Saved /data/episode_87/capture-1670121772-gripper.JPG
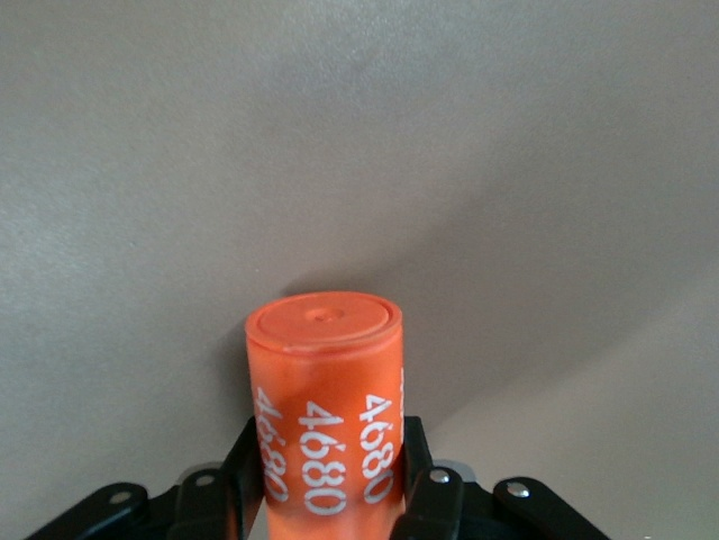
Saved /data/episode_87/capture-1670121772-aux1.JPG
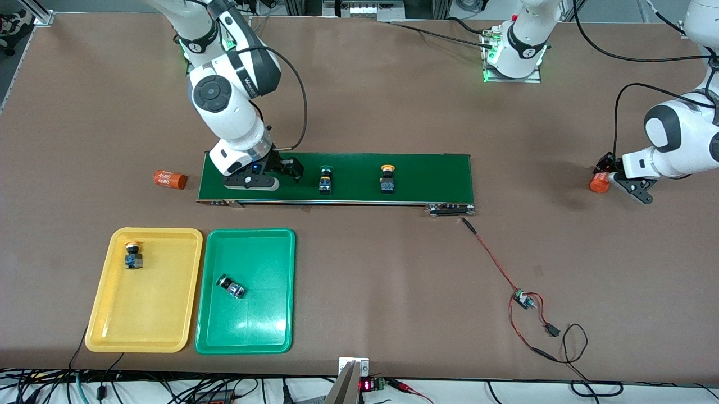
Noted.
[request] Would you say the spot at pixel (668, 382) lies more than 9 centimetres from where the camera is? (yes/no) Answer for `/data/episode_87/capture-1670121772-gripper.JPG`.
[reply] yes
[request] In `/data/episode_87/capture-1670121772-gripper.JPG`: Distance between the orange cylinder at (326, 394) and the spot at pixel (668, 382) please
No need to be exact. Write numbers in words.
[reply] sixteen centimetres
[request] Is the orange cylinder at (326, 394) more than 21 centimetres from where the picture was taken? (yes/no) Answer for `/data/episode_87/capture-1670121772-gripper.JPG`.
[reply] no
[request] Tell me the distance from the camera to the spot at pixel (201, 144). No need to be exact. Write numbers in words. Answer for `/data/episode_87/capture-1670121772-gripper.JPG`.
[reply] thirteen centimetres
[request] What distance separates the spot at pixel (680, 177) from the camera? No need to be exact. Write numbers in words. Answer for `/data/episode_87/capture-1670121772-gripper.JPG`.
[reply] seventeen centimetres
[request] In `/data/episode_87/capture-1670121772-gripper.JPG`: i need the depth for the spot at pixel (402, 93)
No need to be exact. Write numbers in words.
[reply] fourteen centimetres
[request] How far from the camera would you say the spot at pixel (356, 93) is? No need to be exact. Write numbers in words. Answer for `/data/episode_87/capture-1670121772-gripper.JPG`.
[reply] fourteen centimetres
